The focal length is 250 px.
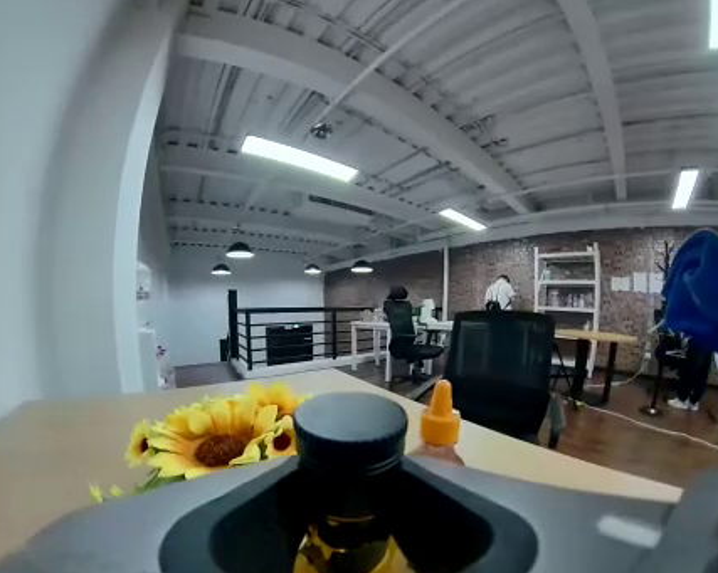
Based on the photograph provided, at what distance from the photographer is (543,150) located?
265.0 centimetres

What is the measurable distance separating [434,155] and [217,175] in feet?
8.94

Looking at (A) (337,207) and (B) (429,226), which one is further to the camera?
(B) (429,226)

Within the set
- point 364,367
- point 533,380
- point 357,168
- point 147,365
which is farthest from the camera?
point 364,367

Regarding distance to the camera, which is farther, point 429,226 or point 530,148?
point 429,226

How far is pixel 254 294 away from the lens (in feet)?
15.61

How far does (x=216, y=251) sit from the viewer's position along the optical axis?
457.9 centimetres

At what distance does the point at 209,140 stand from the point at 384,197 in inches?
105.68

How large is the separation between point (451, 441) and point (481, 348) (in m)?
1.07

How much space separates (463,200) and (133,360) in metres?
4.60

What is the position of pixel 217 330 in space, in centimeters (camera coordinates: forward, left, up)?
(434.4, 268.1, -78.3)

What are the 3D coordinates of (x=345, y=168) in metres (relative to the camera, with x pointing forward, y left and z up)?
(2.411, 0.118, 1.150)

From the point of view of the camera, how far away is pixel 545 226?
395.2cm

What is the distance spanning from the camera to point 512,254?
4346 mm

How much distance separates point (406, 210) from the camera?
444.8 centimetres

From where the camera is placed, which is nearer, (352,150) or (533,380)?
(533,380)

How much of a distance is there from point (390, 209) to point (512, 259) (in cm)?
235.4

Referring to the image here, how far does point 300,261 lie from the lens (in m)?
5.26

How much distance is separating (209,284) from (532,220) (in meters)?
5.97

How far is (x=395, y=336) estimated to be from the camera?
2.90m

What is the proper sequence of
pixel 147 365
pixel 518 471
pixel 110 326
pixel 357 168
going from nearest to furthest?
1. pixel 518 471
2. pixel 110 326
3. pixel 147 365
4. pixel 357 168

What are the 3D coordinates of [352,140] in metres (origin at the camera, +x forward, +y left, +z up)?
(2.789, 0.056, 1.689)

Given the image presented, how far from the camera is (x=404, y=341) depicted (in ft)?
9.37
